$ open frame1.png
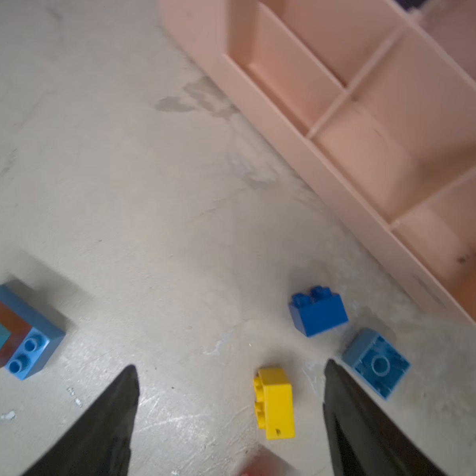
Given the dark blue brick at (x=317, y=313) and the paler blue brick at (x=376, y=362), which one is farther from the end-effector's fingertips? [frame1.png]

The paler blue brick

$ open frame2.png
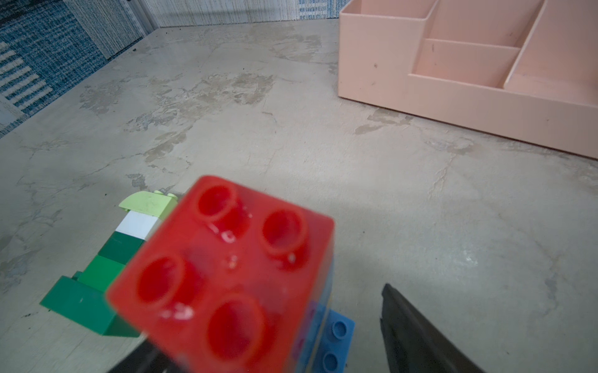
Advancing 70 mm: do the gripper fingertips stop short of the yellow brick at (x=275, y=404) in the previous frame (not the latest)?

No

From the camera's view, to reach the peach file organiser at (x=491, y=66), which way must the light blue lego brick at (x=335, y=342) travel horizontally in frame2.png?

Right

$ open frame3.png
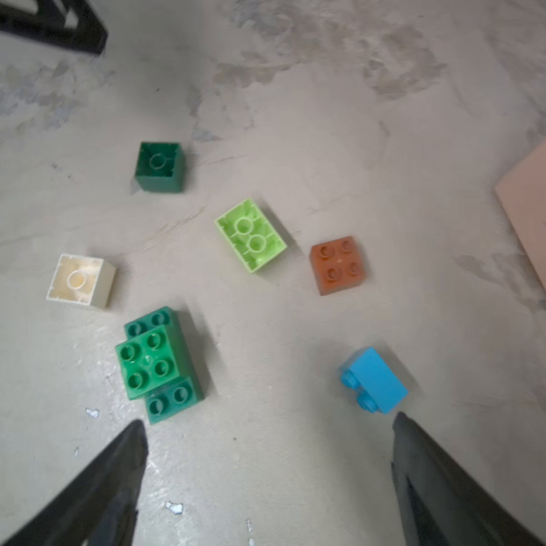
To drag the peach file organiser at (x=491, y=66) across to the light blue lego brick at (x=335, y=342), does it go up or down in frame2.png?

Down

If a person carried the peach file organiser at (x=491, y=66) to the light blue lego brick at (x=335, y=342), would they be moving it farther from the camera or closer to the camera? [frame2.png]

Closer

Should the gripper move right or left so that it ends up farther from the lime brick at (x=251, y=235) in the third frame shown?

Right

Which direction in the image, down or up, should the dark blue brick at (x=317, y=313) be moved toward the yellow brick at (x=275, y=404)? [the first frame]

Down

